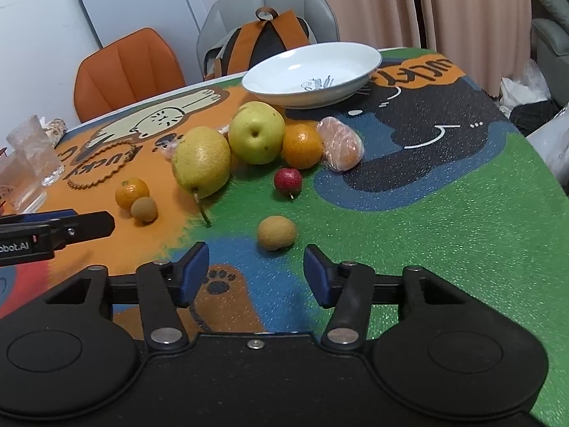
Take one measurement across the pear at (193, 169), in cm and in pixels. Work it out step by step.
True size: about 5.5 cm
Endpoints: (171, 160), (225, 183)
Size in the image = sqrt((225 - 171)^2 + (183 - 160)^2) = 59 px
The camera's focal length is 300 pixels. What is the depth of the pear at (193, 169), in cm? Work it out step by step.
Depth = focal length * true size / size in the image = 300 * 5.5 / 59 = 28.0 cm
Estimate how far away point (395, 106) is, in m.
0.327
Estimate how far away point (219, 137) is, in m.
0.284
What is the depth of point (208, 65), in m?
0.896
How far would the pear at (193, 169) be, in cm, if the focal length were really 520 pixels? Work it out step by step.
Depth = focal length * true size / size in the image = 520 * 5.5 / 59 = 48.5 cm
